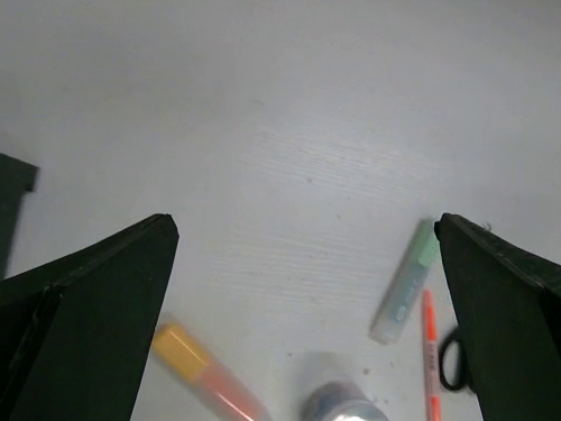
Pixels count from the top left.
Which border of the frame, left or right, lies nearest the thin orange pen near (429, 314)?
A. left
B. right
B

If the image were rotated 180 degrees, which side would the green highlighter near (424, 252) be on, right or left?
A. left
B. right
A

